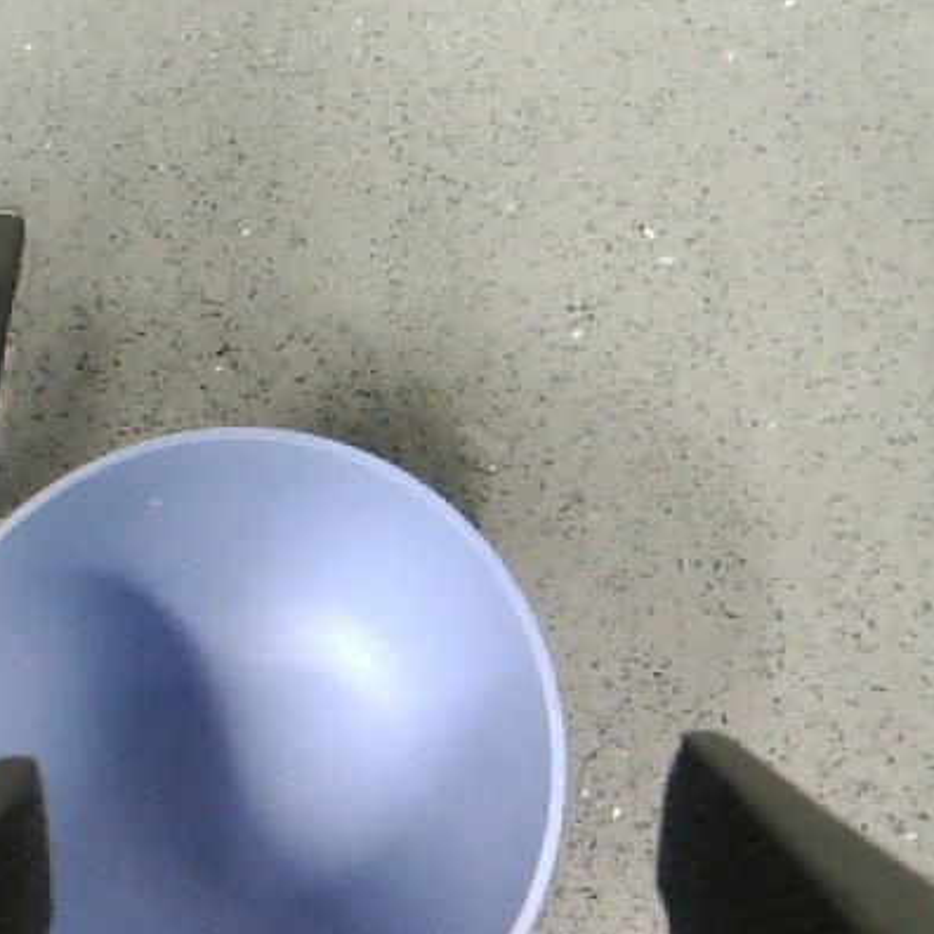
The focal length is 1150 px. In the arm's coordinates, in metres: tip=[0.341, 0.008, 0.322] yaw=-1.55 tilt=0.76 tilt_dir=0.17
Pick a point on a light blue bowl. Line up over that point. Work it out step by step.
Light blue bowl: pixel (222, 753)
Going straight down, the gripper lands at: (459, 914)
Error right in the picture ~ -0.064 m
Error up in the picture ~ 0.045 m
Picture right, in the arm's axes = (cos(yaw), sin(yaw)) = (cos(-1.55), sin(-1.55)) = (0.021, -1.000)
Picture up, in the arm's axes = (-sin(yaw), cos(yaw)) = (1.000, 0.021)
Move = error right * picture right + error up * picture up = -0.064 * (0.021, -1.000) + 0.045 * (1.000, 0.021) = (0.044, 0.065) m
Target = tip + move = (0.341, 0.008) + (0.044, 0.065) = (0.385, 0.073) m
Distance to move = sqrt(0.044**2 + 0.065**2) = 0.078 m
Lined up already (within 0.02 m)? 0.078 >= 0.02, so no
